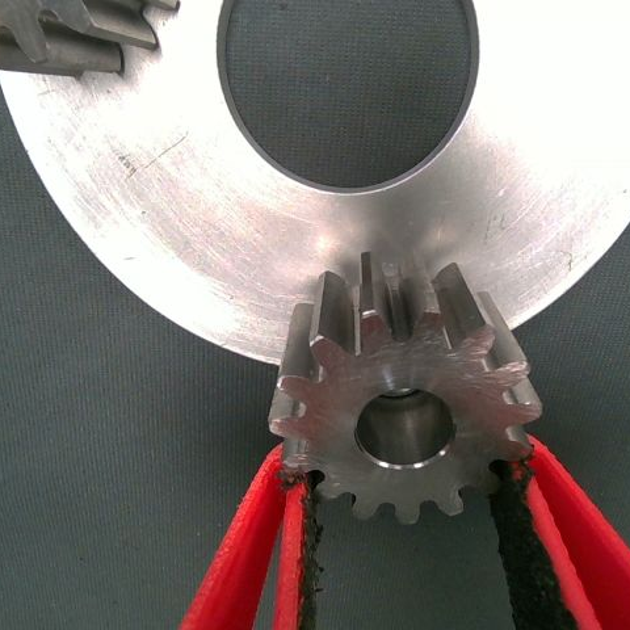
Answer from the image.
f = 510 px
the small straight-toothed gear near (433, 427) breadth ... 38 mm
